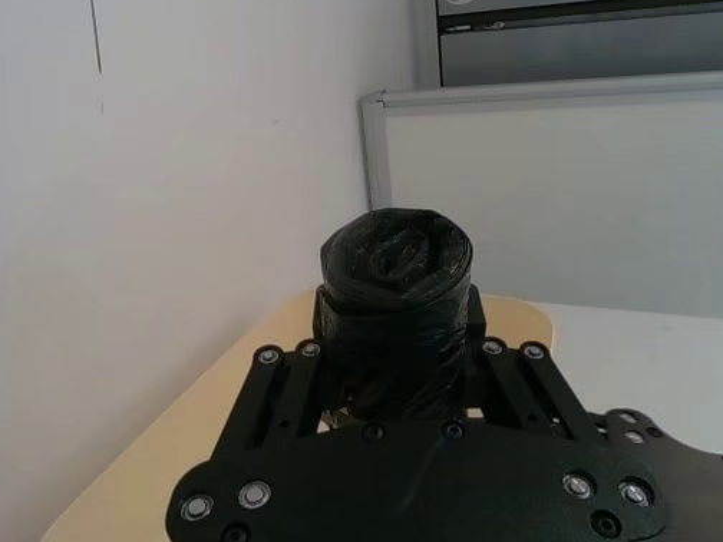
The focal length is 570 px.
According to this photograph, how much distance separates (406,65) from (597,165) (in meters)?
0.368

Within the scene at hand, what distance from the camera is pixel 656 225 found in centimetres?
69.3

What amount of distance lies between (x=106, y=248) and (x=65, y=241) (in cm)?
3.4

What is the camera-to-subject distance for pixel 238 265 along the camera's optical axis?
1.737 feet

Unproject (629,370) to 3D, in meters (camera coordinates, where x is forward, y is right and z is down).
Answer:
(0.579, 0.279, 0.104)

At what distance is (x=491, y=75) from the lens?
944mm

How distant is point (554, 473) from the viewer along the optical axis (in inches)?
4.14

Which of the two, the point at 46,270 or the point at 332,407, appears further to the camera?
the point at 46,270

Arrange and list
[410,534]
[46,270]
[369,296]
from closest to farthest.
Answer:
[410,534], [369,296], [46,270]

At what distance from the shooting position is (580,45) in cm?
87.7

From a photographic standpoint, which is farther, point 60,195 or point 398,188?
point 398,188

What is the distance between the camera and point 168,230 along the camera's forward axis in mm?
437

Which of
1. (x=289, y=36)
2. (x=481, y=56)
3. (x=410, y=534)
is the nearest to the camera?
(x=410, y=534)

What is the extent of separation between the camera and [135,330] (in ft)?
1.364

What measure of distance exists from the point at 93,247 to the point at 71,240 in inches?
0.74

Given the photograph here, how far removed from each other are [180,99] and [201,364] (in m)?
0.218

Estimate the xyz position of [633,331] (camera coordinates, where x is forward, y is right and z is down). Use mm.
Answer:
(648, 318, 71)

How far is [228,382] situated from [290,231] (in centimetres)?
19.7

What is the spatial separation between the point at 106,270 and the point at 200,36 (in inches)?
7.80

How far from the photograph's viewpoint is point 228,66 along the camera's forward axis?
48.3 centimetres

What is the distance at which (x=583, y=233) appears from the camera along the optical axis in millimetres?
729

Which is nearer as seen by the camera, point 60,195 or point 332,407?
point 332,407

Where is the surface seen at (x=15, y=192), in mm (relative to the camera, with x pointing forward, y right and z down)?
(317, -190, -43)
